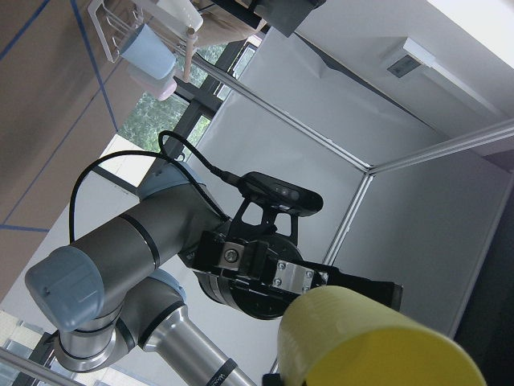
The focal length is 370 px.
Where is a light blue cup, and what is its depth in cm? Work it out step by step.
Position in the image: (145, 50)
Edges: (139, 68), (160, 40)
Apparent size = sqrt((160 - 139)^2 + (68 - 40)^2) = 35 px
True size ≈ 6.5 cm
Depth = focal length * true size / apparent size = 370 * 6.5 / 35 = 68.7 cm
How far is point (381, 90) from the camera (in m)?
3.076
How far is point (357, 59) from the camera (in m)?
2.875
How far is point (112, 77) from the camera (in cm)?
95.2
